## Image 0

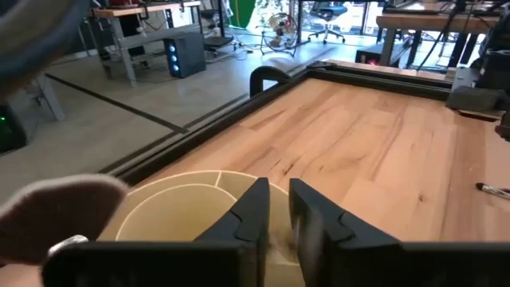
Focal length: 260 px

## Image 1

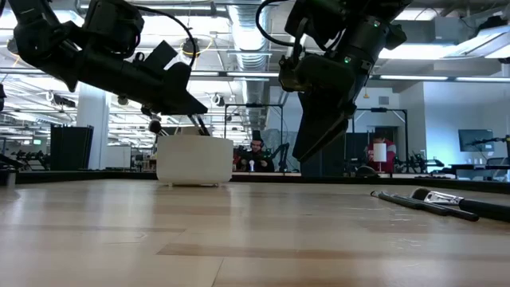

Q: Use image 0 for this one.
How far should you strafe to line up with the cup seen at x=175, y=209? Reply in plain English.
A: The left-right offset of the cup seen at x=175, y=209 with respect to the end effector is 2.2 inches left.
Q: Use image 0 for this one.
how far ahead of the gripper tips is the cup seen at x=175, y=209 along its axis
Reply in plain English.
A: Along where the gripper points, the separation between its tips and the cup seen at x=175, y=209 is 1.1 inches.
